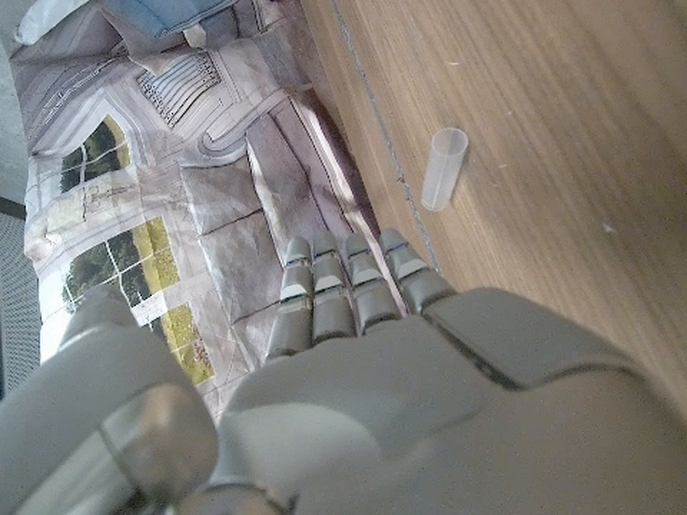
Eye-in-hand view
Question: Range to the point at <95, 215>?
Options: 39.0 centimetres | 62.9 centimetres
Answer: 62.9 centimetres

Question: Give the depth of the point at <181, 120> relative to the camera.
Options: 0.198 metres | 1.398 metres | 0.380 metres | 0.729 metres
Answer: 0.729 metres

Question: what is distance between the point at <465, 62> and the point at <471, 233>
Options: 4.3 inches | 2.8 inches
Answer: 4.3 inches

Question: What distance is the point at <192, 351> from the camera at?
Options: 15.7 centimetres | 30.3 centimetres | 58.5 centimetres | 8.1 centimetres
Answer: 58.5 centimetres

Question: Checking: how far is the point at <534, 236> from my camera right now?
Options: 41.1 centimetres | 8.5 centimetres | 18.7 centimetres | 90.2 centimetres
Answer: 18.7 centimetres

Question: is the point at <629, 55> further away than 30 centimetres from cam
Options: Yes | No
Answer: No

